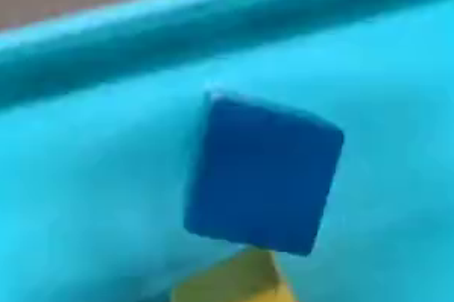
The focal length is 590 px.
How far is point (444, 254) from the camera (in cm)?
27.6
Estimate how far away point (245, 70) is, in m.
0.246
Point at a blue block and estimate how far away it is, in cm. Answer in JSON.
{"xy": [261, 173], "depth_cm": 20.9}
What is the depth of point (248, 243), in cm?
21.5
